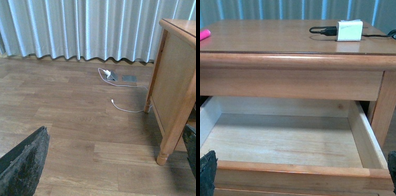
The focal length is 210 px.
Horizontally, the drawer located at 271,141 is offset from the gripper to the left.
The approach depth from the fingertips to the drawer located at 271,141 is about 0.28 m.
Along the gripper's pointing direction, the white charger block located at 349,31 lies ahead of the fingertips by 0.36 m.
